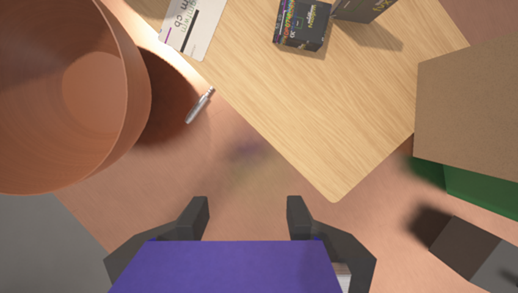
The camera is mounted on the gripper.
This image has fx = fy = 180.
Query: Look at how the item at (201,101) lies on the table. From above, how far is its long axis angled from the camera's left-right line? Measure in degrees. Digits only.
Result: 52
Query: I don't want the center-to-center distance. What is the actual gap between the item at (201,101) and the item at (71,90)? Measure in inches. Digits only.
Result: 1.5
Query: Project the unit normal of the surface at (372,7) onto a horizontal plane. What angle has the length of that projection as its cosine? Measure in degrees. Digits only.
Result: 0
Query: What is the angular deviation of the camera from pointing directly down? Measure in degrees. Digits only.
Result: 10
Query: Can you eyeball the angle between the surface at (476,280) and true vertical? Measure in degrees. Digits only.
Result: 90
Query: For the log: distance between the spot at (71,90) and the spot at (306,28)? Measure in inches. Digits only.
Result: 10.5
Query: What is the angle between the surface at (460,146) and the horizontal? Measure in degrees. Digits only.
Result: 90
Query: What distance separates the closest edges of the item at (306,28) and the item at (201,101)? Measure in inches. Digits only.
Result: 3.3
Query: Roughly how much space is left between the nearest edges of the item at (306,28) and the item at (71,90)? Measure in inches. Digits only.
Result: 5.0
